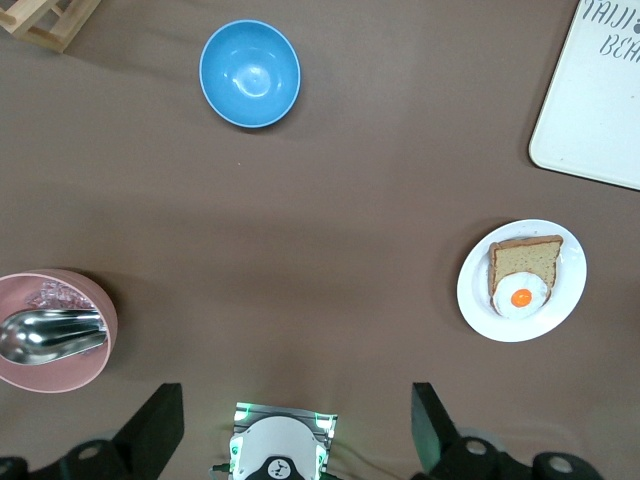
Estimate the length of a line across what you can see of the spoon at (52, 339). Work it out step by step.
Real size: about 7.9 cm
Opposite edges: (52, 310), (53, 360)
Apparent size = sqrt((53 - 52)^2 + (360 - 310)^2) = 50 px
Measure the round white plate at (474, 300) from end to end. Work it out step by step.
Real size: about 22.4 cm
Opposite edges: (461, 311), (582, 250)
Apparent size = sqrt((582 - 461)^2 + (311 - 250)^2) = 136 px
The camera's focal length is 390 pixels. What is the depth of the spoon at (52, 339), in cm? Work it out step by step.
Distance = focal length * real size / apparent size = 390 * 7.9 / 50 = 61.6 cm
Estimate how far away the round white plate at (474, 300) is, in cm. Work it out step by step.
Distance = focal length * real size / apparent size = 390 * 22.4 / 136 = 64.2 cm
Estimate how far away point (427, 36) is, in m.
0.566
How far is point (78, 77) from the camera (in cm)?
55.7
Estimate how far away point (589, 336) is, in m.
0.726
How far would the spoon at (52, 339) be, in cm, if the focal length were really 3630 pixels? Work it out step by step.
Distance = focal length * real size / apparent size = 3630 * 7.9 / 50 = 573.5 cm
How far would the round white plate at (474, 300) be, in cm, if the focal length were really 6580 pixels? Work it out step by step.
Distance = focal length * real size / apparent size = 6580 * 22.4 / 136 = 1083.8 cm
